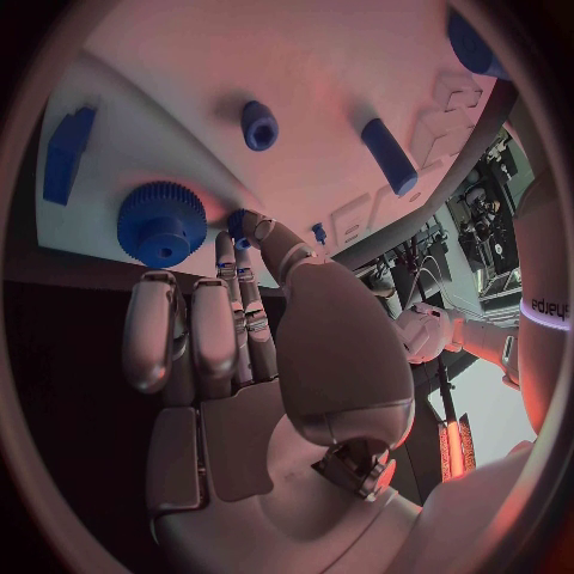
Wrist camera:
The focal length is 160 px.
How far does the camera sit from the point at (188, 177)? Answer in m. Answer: Approximately 0.076 m.
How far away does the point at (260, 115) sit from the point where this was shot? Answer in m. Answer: Approximately 0.045 m.
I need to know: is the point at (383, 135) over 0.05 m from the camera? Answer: Yes.
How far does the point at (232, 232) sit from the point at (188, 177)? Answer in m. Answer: Approximately 0.052 m.
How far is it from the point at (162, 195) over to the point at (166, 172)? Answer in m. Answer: Approximately 0.010 m.
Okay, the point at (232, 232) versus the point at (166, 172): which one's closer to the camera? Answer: The point at (166, 172).
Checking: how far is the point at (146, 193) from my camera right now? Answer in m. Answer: Approximately 0.063 m.
